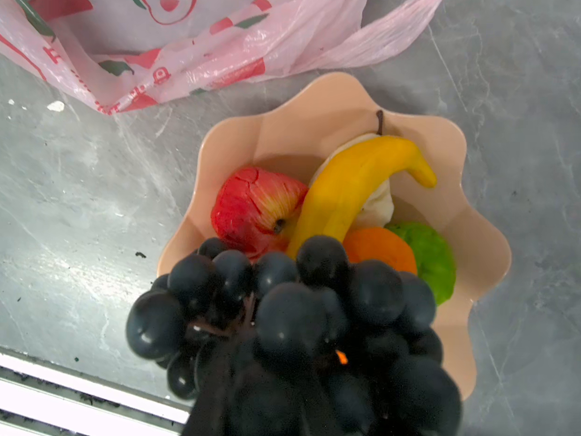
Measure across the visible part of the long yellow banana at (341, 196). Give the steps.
Actual size ≈ 9.8 cm
Opposite edges: (298, 222), (419, 150)
Apparent size = √((419 - 298)² + (222 - 150)²) = 141 px
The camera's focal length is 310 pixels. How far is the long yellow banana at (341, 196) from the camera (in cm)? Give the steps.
Distance = focal length × actual size / apparent size = 310 × 9.8 / 141 = 21.5 cm
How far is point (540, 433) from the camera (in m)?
0.304
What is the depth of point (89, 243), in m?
0.269
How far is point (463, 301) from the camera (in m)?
0.243
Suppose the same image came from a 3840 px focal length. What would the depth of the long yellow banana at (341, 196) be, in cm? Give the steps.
Distance = focal length × actual size / apparent size = 3840 × 9.8 / 141 = 266.9 cm
